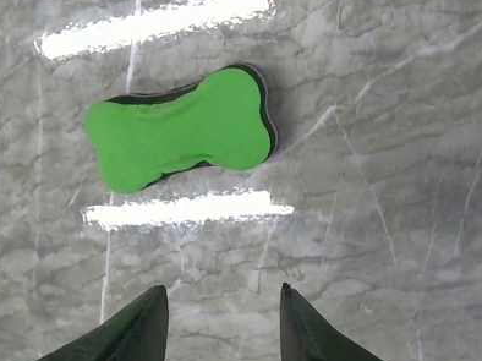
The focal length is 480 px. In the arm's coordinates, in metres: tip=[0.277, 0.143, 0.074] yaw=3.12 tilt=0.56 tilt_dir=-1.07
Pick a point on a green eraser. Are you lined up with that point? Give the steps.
Green eraser: at (213, 121)
Where the gripper would land: (272, 225)
Gap right in the image ≈ -0.018 m
Gap up in the image ≈ 0.046 m
Image right, in the arm's axes = (cos(yaw), sin(yaw)) = (cos(3.12), sin(3.12)) = (-1.000, 0.022)
Image up, in the arm's axes = (-sin(yaw), cos(yaw)) = (-0.022, -1.000)
Move = gap right × image right + gap up × image up = -0.018 × (-1.000, 0.022) + 0.046 × (-0.022, -1.000) = (0.017, -0.046) m
Target = tip + move = (0.277, 0.143) + (0.017, -0.046) = (0.294, 0.097) m
Length of the move = √(0.017² + (-0.046)²) = 0.049 m
Lined up (within 0.02 m)? 0.049 ≥ 0.02, so no
